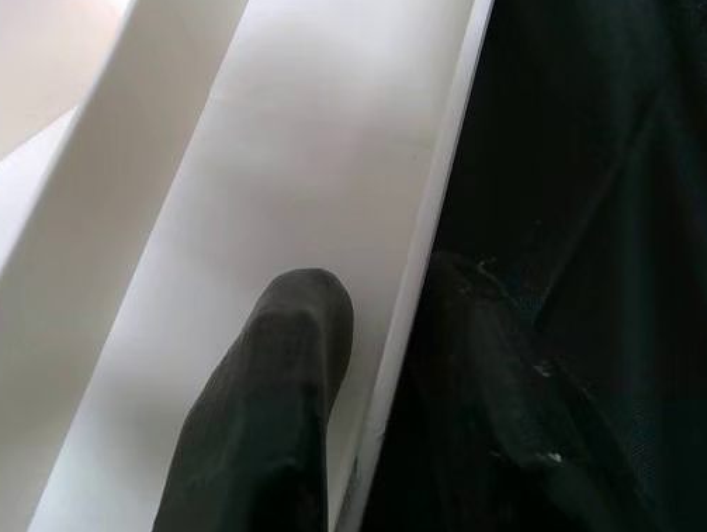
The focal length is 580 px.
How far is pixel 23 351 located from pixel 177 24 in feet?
0.263

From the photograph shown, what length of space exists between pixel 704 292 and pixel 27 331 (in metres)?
0.128

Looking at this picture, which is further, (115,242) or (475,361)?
(115,242)

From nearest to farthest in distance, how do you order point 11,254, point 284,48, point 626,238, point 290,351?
point 290,351 < point 11,254 < point 626,238 < point 284,48

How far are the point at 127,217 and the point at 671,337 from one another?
0.113m

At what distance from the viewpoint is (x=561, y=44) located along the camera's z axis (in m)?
0.136

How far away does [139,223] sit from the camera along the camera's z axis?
0.419 feet

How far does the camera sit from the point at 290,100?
0.142 metres

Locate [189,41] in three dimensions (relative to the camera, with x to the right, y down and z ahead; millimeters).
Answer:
(-40, -55, 135)

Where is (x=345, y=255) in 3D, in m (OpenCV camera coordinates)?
(-0.002, -0.002, 0.122)

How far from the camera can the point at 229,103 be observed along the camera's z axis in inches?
5.65

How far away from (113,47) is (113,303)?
54 mm

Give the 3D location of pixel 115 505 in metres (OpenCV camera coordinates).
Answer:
(-0.046, 0.047, 0.110)

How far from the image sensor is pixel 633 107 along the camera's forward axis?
12.8 cm

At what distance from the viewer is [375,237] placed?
0.123 metres

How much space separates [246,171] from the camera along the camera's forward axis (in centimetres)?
13.5

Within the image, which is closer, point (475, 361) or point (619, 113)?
point (475, 361)

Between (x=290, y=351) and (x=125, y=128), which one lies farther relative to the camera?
(x=125, y=128)

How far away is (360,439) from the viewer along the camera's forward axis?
7.7 centimetres

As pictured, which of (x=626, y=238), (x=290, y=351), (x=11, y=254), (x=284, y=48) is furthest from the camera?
(x=284, y=48)

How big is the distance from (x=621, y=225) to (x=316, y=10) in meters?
0.094

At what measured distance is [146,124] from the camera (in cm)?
12.5
